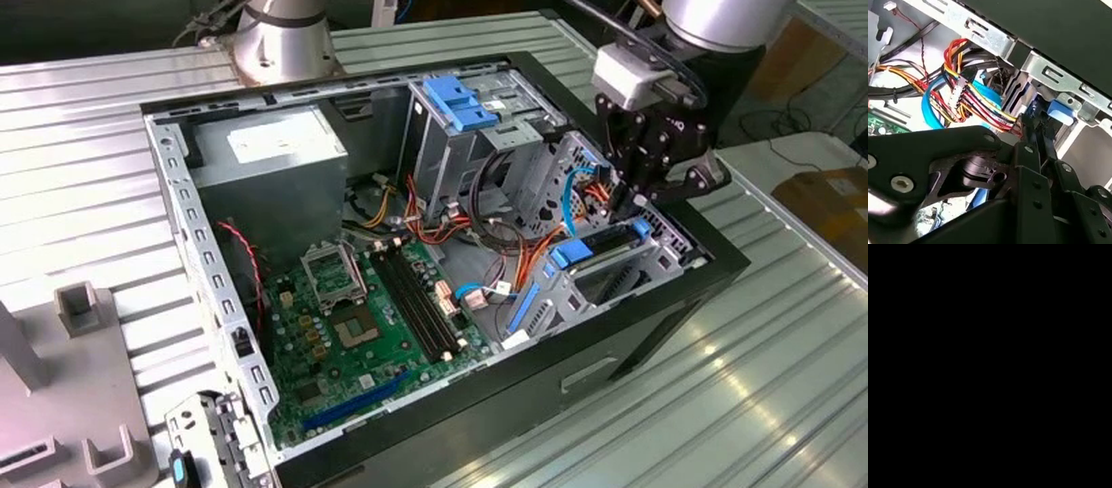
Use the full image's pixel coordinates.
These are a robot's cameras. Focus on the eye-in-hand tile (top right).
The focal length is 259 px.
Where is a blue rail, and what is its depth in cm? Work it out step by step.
Location: (1062, 110)
Edge pixels: (1048, 105), (1073, 119)
Span in pixels = √((1073 − 1048)² + (119 − 105)²) = 29 px
Physical span ≈ 1.8 cm
Distance from the camera = focal length × physical span ÷ span in pixels = 259 × 1.8 ÷ 29 = 16.1 cm
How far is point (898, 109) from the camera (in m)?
0.304
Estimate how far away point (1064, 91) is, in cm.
14.9
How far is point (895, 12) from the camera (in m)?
0.262
